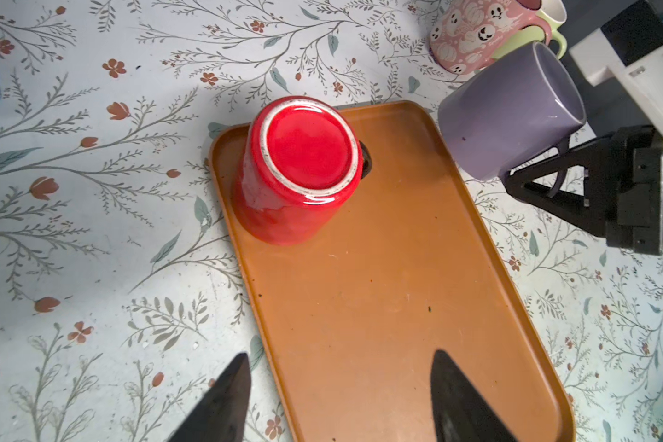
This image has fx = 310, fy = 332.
Input: Along the gripper's forward direction, how far do the fingertips have left to the orange tray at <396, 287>, in centimeters?
Output: 16.5 centimetres
Input: Would a 6 centimetres advance of the TCP along its approach vector fall short of the red mug at <304, 164>? (yes/no)
Output: yes
Input: gripper axis vs the red mug at <304, 164>: inside 1 centimetre? (yes/no)
Output: no
Input: Looking at the image, is the orange tray situated on the gripper's left or right?
Output: right
